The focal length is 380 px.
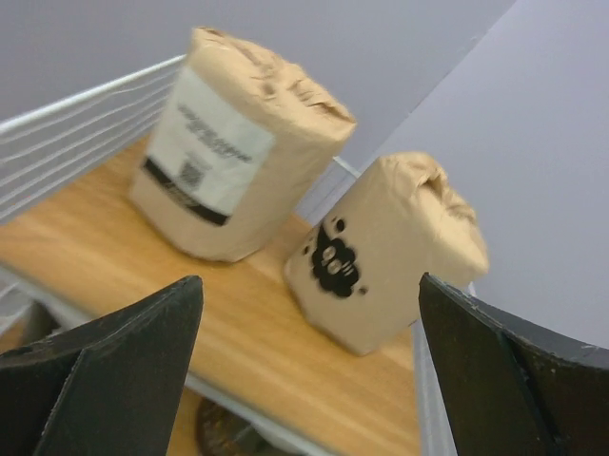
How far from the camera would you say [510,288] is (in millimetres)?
611

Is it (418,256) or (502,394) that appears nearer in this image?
(502,394)

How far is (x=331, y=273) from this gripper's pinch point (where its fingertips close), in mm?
111

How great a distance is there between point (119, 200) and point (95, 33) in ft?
1.212

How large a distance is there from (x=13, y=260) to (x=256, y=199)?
12.1 cm

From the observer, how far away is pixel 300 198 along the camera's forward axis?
0.252 metres

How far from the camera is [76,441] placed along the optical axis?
0.232 feet

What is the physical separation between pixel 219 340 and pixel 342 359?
99mm

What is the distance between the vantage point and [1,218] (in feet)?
0.577

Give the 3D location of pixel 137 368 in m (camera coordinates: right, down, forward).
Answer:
(-0.044, 0.034, 0.093)

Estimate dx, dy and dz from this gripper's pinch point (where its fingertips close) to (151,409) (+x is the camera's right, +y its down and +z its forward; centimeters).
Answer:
(-4.2, 3.0, -4.8)

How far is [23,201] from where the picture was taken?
0.187 metres

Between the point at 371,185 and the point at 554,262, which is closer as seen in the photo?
the point at 371,185

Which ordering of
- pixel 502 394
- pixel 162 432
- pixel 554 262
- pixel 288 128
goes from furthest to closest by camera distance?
pixel 554 262 → pixel 288 128 → pixel 162 432 → pixel 502 394

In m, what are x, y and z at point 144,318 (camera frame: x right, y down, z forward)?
(-0.044, 0.022, 0.097)

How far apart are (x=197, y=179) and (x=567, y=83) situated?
0.486 m

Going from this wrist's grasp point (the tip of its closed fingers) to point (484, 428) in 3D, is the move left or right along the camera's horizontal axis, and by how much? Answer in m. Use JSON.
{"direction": "right", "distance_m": 0.044}

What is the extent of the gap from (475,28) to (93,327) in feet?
1.751

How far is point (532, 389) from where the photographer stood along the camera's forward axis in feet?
0.238

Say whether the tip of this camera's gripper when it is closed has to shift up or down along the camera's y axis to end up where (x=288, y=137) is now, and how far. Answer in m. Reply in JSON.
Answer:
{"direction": "up", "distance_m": 0.067}

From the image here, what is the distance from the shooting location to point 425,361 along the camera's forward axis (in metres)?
0.321

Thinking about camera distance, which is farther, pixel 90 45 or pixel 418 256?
pixel 90 45

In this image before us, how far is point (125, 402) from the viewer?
0.087m

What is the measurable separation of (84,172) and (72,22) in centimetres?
36.7

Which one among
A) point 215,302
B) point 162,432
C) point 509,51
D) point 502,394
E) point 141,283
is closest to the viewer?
point 502,394

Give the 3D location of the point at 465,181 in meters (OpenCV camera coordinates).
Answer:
(0.226, -0.076, 0.548)

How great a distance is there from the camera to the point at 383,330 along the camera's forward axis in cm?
26.7
